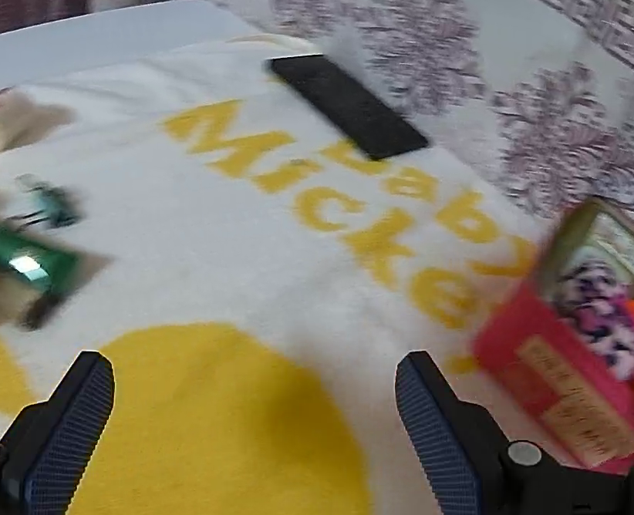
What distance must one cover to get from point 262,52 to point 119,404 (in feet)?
1.28

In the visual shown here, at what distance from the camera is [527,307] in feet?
0.73

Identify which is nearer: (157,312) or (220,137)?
(157,312)

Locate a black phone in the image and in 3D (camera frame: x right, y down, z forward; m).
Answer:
[348, 106], at (0.030, -0.135, 0.413)

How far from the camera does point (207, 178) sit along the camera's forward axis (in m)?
0.31

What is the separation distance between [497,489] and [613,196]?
0.33m

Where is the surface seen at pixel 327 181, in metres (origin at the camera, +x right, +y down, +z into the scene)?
(0.008, -0.054, 0.338)

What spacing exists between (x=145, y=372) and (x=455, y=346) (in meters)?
0.17

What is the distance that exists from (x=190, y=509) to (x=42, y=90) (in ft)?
1.13

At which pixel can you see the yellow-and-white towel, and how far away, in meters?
(217, 461), 0.187 meters

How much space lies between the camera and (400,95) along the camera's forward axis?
43.2 cm

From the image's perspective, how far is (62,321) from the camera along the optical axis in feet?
0.69

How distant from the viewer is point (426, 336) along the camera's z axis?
0.864ft

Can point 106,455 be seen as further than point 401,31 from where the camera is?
No

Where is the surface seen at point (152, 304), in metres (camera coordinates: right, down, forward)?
(-0.084, 0.025, 0.232)

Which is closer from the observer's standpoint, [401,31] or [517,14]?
[517,14]

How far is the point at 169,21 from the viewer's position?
0.49 metres

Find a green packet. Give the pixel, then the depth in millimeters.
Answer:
(8, 245), 213 millimeters

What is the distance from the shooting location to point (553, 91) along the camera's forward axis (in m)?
0.31

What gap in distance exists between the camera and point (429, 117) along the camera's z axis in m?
0.42
